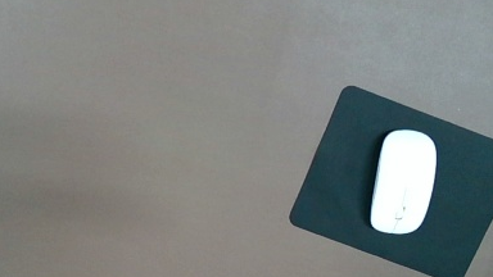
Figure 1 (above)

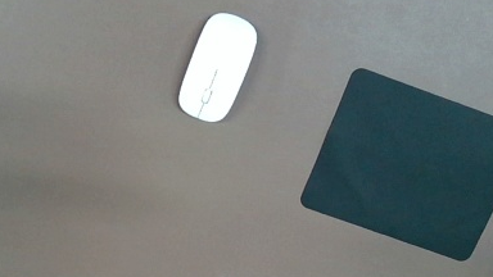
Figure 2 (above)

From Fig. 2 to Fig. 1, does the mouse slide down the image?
yes
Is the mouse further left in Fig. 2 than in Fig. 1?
yes
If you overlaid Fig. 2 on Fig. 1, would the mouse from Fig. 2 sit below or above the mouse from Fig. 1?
above
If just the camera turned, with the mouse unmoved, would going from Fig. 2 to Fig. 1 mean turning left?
yes
